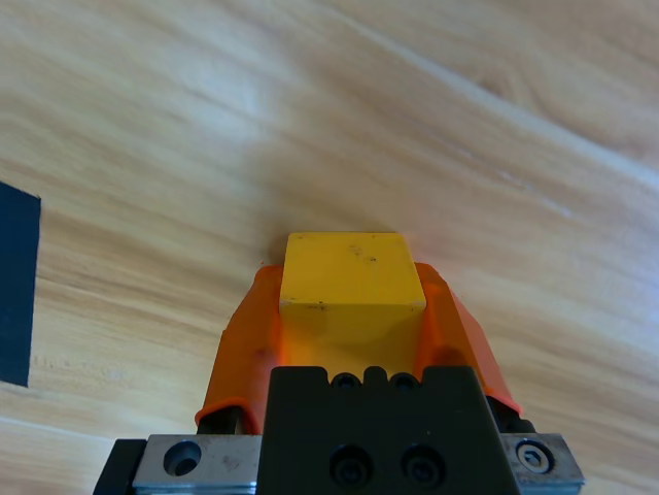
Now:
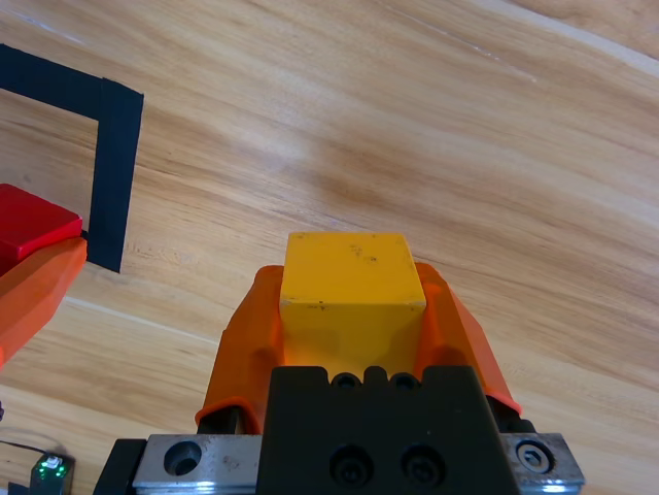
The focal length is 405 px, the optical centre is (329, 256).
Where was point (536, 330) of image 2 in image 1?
hidden
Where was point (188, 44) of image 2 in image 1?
[104, 140]
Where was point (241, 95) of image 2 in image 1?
[184, 207]
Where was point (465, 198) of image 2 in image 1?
hidden
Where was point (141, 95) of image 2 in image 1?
[36, 198]
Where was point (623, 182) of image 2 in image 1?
[643, 318]
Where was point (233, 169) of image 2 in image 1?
[174, 289]
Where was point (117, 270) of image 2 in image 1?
[25, 384]
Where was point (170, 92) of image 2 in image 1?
[80, 197]
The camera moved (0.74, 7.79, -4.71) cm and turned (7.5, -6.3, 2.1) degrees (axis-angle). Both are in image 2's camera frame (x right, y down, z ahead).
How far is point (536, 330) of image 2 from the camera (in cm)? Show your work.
Match in image 1: hidden, so can't triangulate
Depth ≈ 23.6 cm
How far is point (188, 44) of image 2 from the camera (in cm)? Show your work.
Match in image 1: (104, 140)
Lens distortion: small
Without the rotation = (104, 140) rotated by (-7.5, 6.3, -2.1) degrees = (161, 207)
Disparity in y = 207 - 44 = 163 px
Pixels from centre = 207 - 256 = -49 px
Depth = (focal length × move down - pixels from centre × move ahead) / disparity = (405 × 7.79 - (-49) × (-4.71)) / 163 = (3154.95 - 230.79) / 163 = 2924.16 / 163 = 17.9 cm
